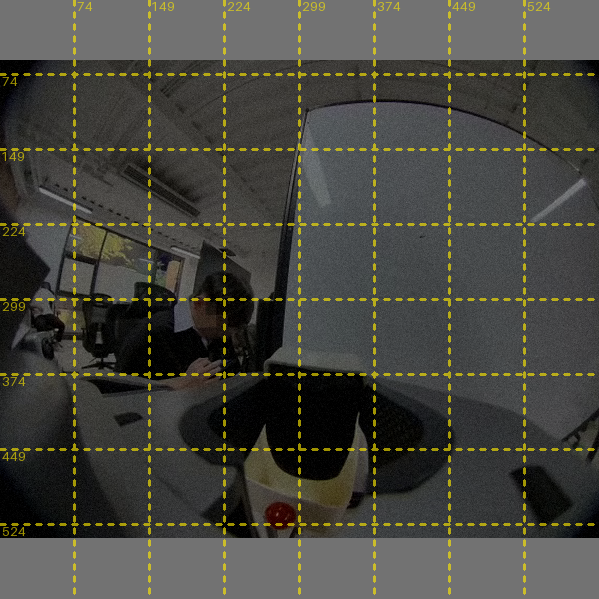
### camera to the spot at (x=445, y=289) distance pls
Approximately 6.3 inches.

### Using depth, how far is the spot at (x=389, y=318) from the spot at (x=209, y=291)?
I get 21.0 inches.

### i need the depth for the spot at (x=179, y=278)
It's roughly 177.6 inches from the lens.

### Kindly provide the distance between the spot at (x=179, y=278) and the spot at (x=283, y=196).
Close to 163.1 inches.

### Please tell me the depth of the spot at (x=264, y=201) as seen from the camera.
Around 119.0 inches.

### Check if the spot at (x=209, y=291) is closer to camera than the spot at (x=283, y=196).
yes

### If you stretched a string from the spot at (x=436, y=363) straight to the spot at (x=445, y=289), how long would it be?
approx 3.8 inches

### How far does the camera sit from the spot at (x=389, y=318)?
About 7.2 inches.

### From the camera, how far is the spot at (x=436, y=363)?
Depth: 6.0 inches.

